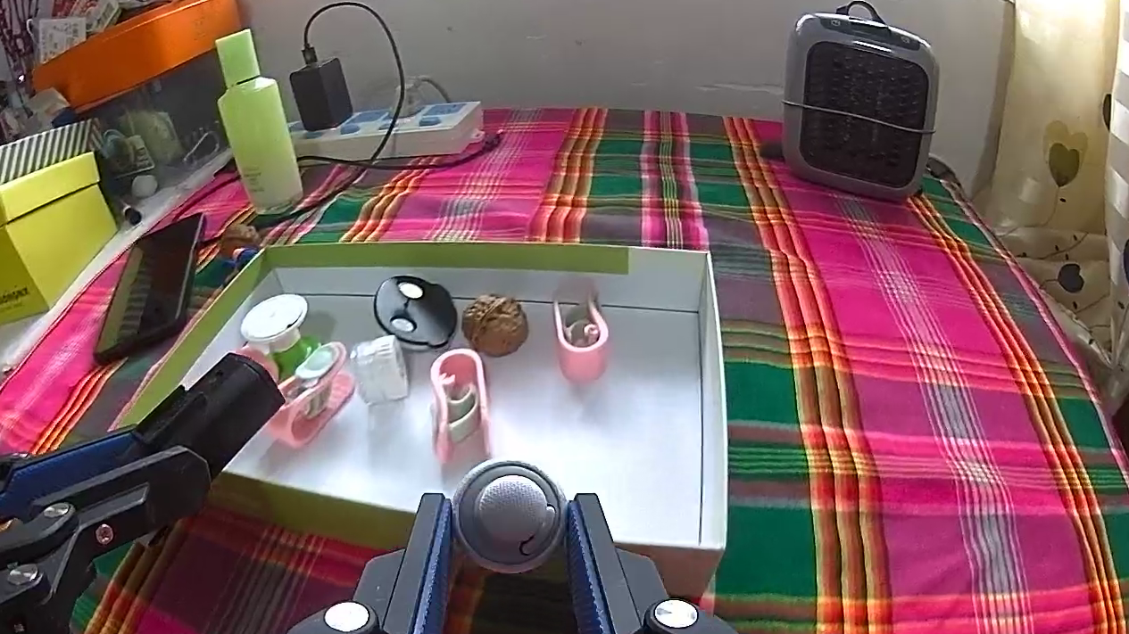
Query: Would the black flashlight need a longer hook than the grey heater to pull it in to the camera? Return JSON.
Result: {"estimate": "no"}
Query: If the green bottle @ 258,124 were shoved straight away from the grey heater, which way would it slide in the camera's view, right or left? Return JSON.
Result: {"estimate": "left"}
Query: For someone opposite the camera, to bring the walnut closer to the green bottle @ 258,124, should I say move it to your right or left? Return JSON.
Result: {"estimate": "right"}
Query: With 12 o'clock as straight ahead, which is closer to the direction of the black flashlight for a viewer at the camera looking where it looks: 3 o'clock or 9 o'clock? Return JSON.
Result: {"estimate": "9 o'clock"}
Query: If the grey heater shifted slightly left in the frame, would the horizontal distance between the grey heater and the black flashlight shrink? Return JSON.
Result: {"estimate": "yes"}
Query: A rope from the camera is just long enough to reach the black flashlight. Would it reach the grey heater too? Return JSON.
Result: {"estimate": "no"}
